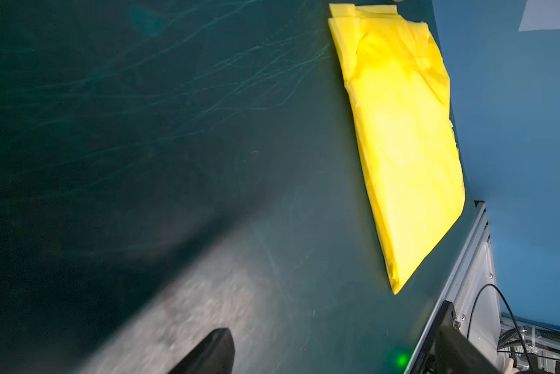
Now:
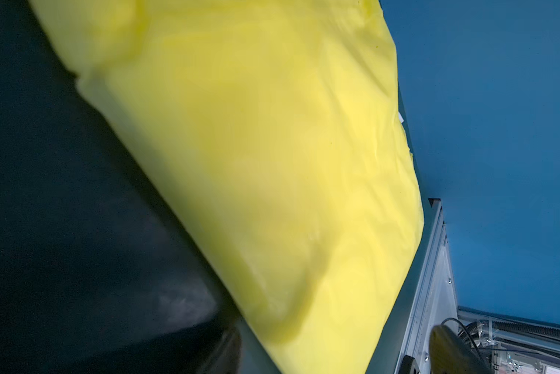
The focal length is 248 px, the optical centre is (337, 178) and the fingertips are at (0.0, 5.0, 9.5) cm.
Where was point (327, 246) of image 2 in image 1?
[406, 172]
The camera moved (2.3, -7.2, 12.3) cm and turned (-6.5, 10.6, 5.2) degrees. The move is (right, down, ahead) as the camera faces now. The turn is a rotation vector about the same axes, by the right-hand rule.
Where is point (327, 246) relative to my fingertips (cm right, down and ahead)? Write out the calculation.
Same point in image 1: (406, 172)
Lens distortion: small
With the camera's turn undone = (406, 172) rotated by (6.5, -10.6, -5.2) degrees = (357, 140)
Shift in y = 140 - 246 = -106 px
Pixels from centre = 140 - 178 = -38 px
Depth = (focal length * move down - pixels from centre * move ahead) / shift = (248 * (-7.2) - (-38) * 12.3) / (-106) = (-1785.6 - (-467.4)) / (-106) = -1318.2 / (-106) = 12.4 cm
Right of the camera ≈ -0.5 cm
Down from the camera ≈ 3.2 cm
From the fingertips = (right, down, depth) - fingertips = (-0.5, 3.2, 12.4) - (0.0, 5.0, 9.5) = (-0.5, -1.8, 2.9) cm
Would the fingertips close on that exact spot? no
